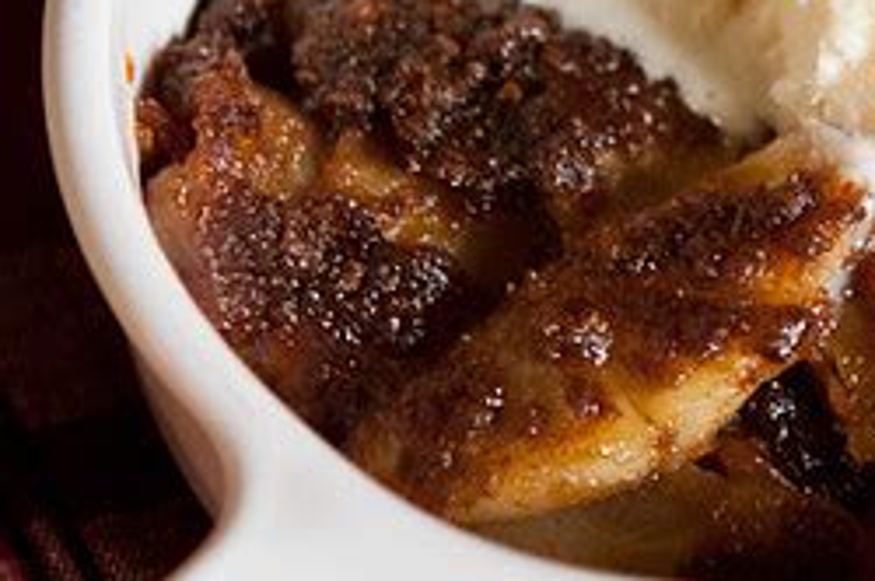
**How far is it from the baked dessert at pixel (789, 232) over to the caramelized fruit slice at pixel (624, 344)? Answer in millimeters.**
About 20 mm

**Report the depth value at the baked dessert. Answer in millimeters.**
About 382 mm

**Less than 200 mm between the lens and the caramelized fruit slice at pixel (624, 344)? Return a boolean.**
False

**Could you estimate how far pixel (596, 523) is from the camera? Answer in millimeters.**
About 370 mm

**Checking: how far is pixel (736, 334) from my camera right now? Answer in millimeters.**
About 373 mm

